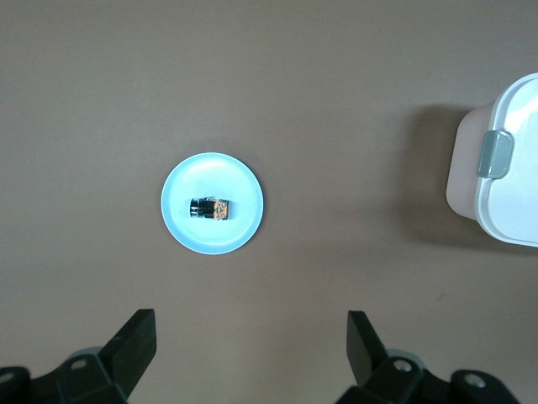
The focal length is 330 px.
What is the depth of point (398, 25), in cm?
57.5
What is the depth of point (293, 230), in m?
0.616
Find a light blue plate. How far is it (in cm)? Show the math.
Pixel: (217, 176)
Opposite edges: (212, 152), (212, 254)
Size in pixels = 254 - 152 = 102 px
Physical size ≈ 18.7 cm
Depth = focal length × physical size / size in pixels = 330 × 18.7 / 102 = 60.5 cm
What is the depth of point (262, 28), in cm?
57.6
